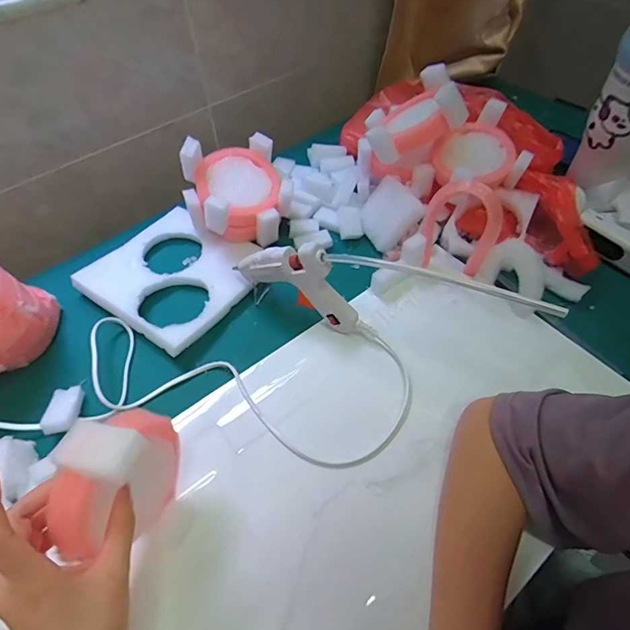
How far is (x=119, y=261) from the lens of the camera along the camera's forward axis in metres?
0.529

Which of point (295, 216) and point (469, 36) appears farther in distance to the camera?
point (469, 36)

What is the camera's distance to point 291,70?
77.7cm

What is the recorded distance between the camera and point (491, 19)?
2.446 feet

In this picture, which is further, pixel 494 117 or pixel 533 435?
pixel 494 117

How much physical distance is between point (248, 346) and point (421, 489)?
23.9 cm

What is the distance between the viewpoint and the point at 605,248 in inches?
20.42

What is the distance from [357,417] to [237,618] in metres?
0.191

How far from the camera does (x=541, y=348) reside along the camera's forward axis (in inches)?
18.00

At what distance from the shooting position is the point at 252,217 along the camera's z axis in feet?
1.699

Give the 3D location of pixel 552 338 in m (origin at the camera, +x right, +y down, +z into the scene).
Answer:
(0.260, 0.026, 0.460)

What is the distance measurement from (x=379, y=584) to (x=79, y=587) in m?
0.214

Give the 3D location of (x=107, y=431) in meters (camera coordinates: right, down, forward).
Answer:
(-0.123, 0.069, 0.251)

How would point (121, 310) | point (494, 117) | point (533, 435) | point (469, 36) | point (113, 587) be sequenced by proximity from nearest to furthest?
point (113, 587) → point (533, 435) → point (121, 310) → point (494, 117) → point (469, 36)

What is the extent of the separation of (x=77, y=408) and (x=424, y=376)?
34.9cm

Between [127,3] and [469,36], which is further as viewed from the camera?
[469,36]

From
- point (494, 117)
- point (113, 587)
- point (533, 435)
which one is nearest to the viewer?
point (113, 587)

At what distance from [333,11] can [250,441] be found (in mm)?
749

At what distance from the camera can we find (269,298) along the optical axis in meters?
0.512

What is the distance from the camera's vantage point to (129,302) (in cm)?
47.9

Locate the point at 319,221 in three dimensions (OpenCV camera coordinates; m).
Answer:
(0.007, -0.128, 0.581)

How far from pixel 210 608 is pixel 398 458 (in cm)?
19.4

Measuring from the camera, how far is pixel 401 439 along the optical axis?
1.320 feet
